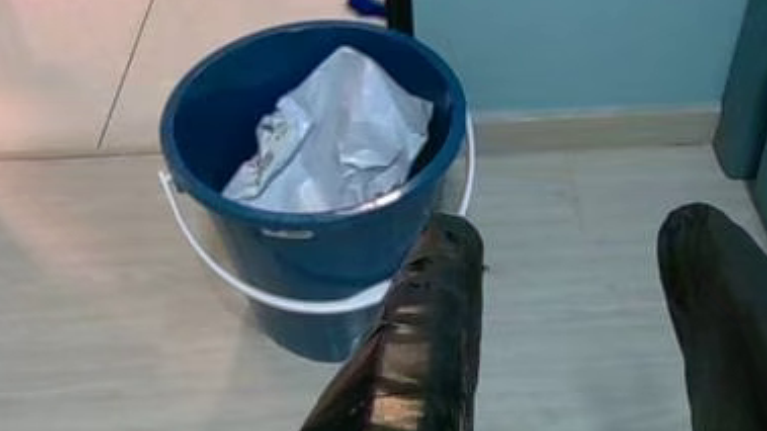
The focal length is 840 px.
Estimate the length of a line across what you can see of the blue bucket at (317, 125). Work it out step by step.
Physical span ~ 31.2 cm
Edge pixels: (231, 282), (371, 27)
Span in the image = sqrt((371 - 231)**2 + (282 - 27)**2) = 291 px
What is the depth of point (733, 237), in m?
0.091
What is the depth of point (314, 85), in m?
0.928
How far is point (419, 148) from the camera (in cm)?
92.4
